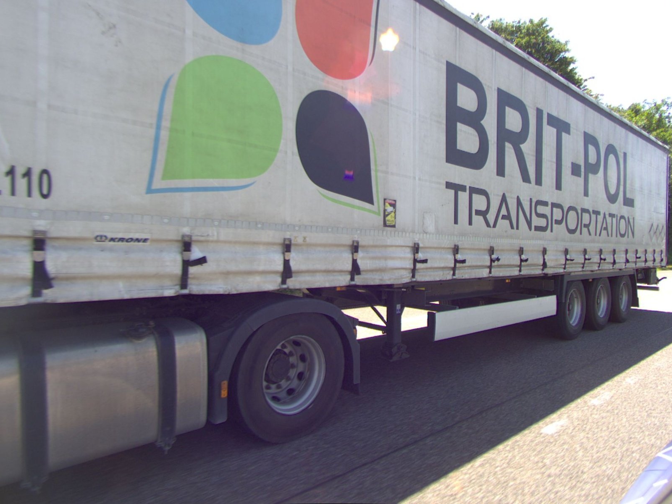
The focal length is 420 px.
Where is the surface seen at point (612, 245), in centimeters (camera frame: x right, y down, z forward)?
(507, -12, 762)

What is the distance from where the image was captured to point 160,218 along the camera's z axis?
2.45 m

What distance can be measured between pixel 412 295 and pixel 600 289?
4759 millimetres

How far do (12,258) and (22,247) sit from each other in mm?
67

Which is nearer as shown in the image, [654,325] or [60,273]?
[60,273]

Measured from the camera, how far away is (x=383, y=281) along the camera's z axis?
3831mm

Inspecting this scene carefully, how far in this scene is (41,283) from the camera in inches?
83.7

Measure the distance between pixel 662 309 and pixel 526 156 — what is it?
759 cm

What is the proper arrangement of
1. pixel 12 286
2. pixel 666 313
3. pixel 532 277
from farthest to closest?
pixel 666 313 > pixel 532 277 > pixel 12 286

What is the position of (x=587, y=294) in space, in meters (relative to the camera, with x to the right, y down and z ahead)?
(4.34, 0.70, 7.16)

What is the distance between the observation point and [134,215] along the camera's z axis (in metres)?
2.35

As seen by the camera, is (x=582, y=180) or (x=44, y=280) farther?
(x=582, y=180)

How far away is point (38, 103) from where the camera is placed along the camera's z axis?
6.97 ft

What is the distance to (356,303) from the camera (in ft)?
22.7

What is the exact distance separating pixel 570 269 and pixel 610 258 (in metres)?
1.74

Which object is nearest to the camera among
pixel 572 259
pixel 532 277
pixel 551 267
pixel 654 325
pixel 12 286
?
pixel 12 286

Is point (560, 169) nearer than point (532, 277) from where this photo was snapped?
Yes

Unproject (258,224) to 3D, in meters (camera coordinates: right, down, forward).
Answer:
(-0.53, -0.18, 2.86)

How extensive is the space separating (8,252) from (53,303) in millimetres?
316

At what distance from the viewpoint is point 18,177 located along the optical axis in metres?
2.07

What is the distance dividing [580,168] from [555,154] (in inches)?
37.7

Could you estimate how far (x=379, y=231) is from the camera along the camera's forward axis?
3.59 meters

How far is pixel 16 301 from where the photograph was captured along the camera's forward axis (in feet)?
6.90
